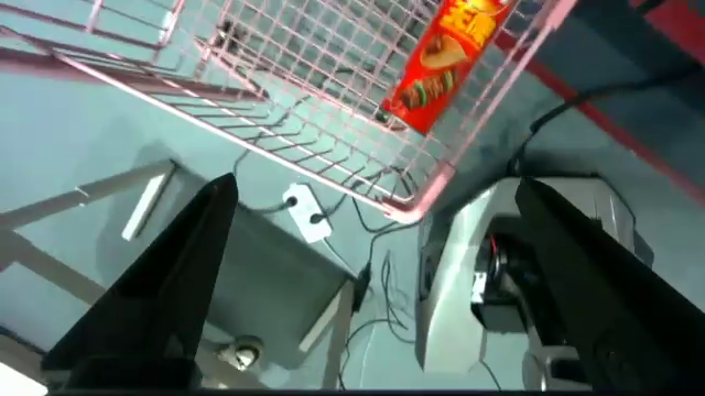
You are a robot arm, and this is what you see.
A string stretched from the spot at (227,146) to the spot at (459,222) would measure 74.7 cm.
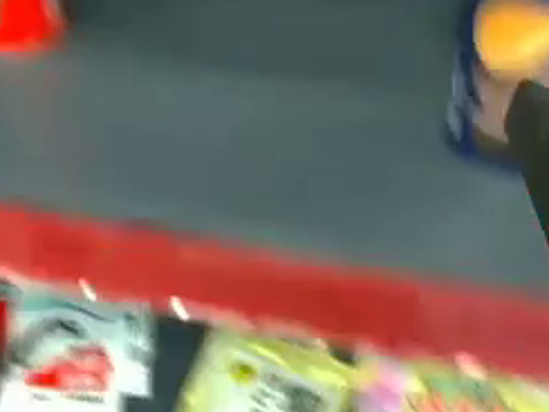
A string stretched from the spot at (523,128) to the spot at (464,61) would measure 25.5 cm.
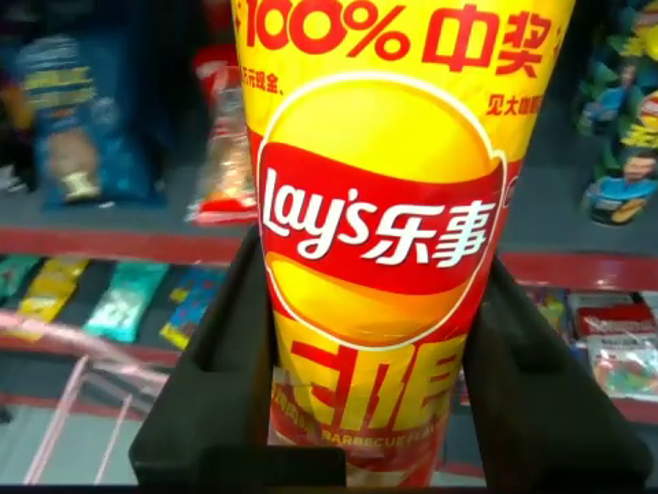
A string stretched from the spot at (114,56) to the spot at (14,448) would measure 122.9 cm.
